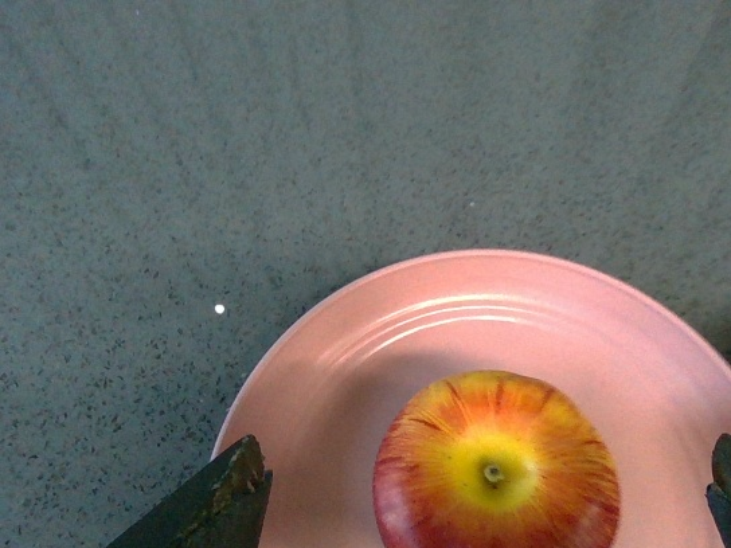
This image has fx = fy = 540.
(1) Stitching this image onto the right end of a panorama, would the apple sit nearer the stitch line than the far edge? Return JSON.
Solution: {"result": "no"}
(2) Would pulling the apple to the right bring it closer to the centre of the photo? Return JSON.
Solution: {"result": "no"}
